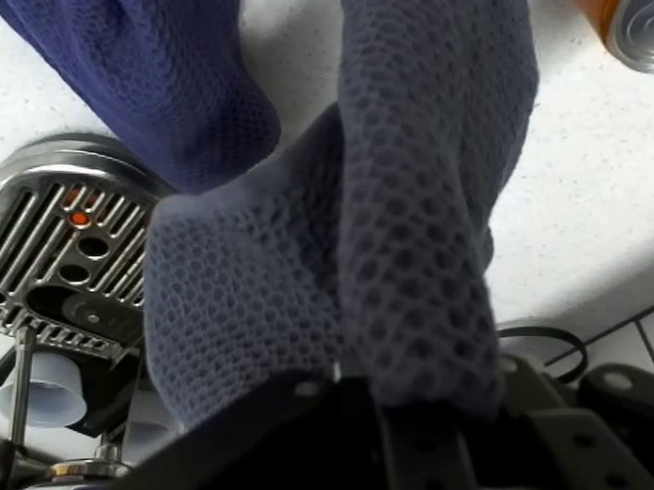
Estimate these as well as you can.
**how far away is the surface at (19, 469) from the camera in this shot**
approx. 33 centimetres

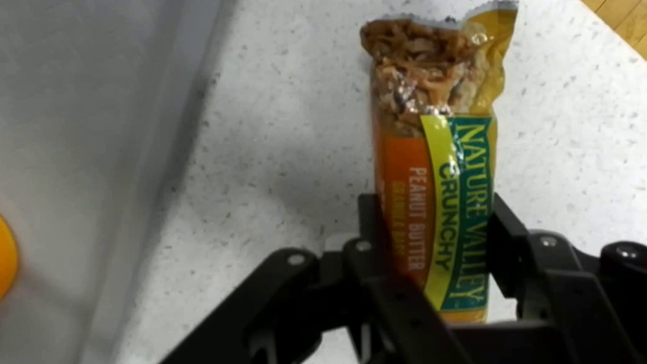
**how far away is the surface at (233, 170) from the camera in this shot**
approx. 19 centimetres

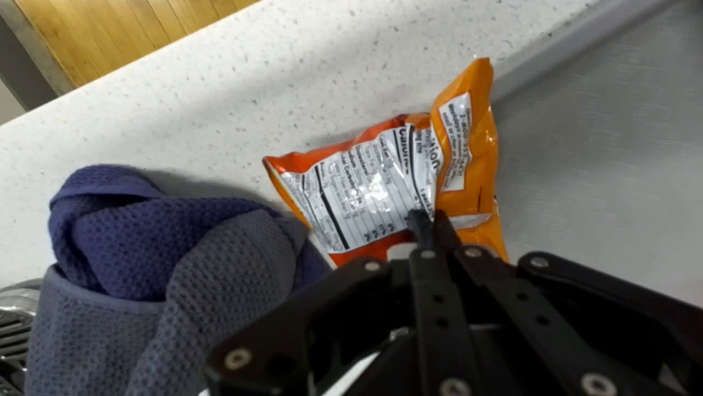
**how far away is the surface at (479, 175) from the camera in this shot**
approx. 16 centimetres

